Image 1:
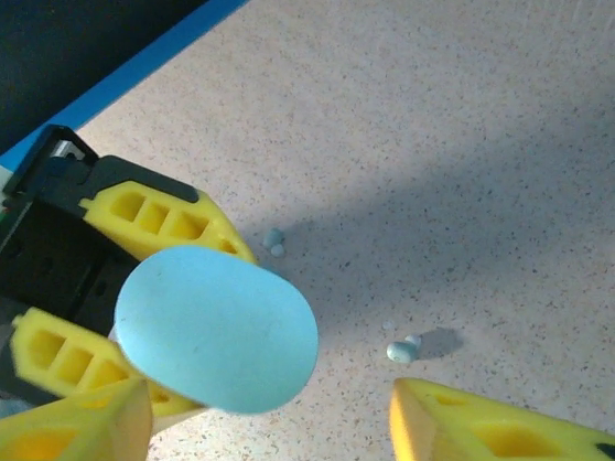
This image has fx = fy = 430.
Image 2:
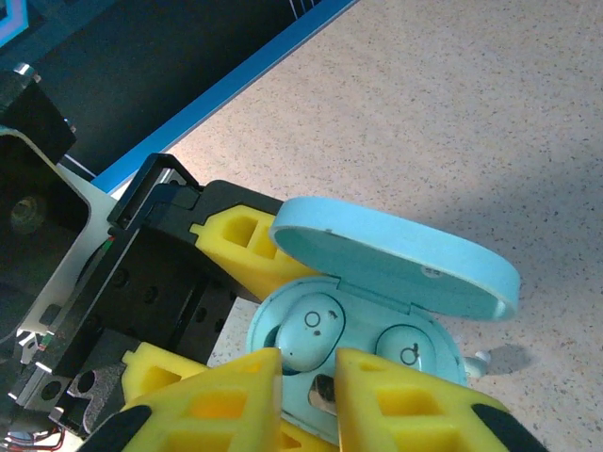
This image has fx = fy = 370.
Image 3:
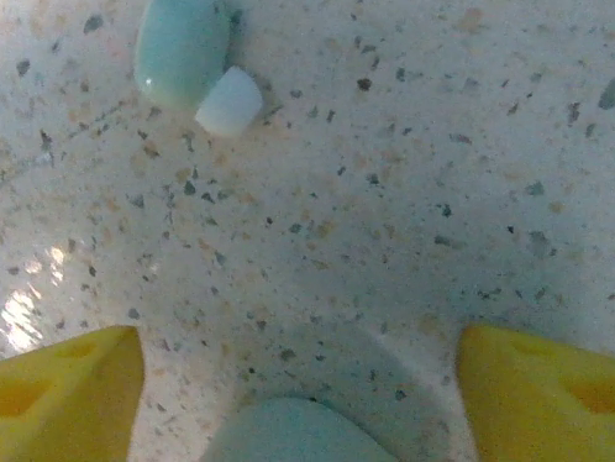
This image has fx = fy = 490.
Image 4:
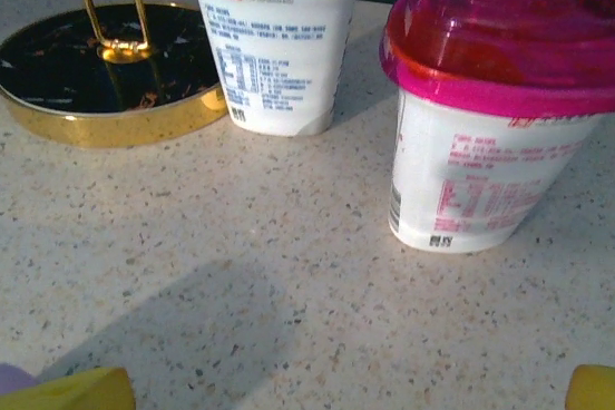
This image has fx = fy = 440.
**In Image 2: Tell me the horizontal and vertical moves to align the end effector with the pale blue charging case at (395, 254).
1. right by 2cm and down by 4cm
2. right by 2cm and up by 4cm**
2.

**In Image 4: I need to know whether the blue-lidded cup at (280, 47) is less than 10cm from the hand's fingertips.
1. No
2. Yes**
1.

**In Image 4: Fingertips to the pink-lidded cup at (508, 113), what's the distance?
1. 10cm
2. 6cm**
1.

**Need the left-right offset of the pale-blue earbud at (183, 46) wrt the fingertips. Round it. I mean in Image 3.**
Left by 2cm

